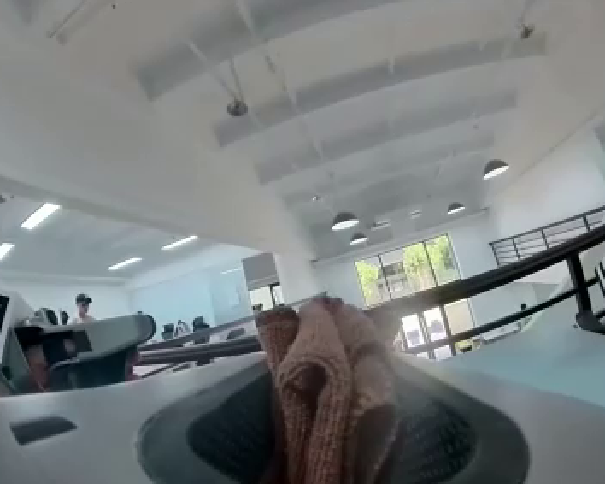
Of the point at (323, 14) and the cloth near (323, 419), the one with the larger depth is the point at (323, 14).
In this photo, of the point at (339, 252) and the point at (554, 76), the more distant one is the point at (339, 252).
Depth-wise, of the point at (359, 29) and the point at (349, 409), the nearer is the point at (349, 409).
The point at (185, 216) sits 312 cm from the camera.
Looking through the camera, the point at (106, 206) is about 207 cm away.
